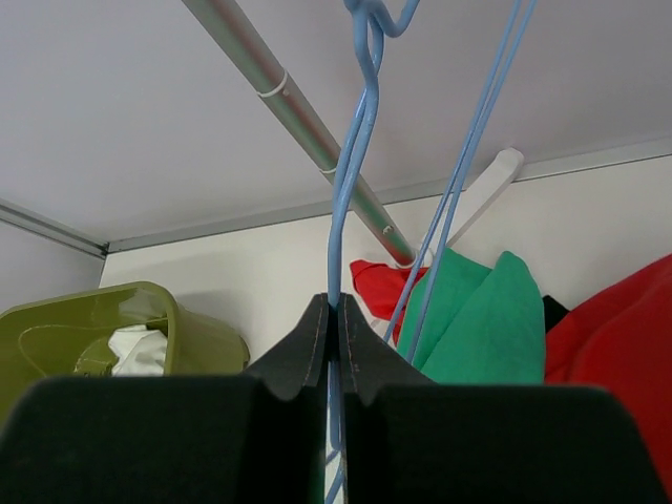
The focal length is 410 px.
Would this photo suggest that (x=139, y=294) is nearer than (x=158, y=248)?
Yes

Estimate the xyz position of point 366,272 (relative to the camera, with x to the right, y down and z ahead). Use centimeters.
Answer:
(3.5, 1.8, 48.7)

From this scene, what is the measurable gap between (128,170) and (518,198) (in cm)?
52.9

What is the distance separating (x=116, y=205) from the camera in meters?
0.680

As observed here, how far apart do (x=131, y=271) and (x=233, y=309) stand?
0.273 meters

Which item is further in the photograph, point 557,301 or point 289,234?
point 289,234

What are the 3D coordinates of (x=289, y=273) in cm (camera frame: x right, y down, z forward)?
(-7.1, 2.4, 60.4)

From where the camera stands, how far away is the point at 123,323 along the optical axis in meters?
0.629

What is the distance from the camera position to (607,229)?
0.445 m

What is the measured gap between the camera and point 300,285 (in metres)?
0.588

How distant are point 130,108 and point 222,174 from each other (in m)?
0.146

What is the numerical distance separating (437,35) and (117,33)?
0.292m

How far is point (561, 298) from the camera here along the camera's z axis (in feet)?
1.444

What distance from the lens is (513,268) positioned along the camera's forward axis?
43.6cm

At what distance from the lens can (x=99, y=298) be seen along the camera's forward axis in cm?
53.0

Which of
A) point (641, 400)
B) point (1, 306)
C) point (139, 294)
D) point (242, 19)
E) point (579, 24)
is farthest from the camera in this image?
point (1, 306)

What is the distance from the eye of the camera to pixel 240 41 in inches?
7.94

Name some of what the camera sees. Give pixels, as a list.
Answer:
- blue hanger (351, 168)
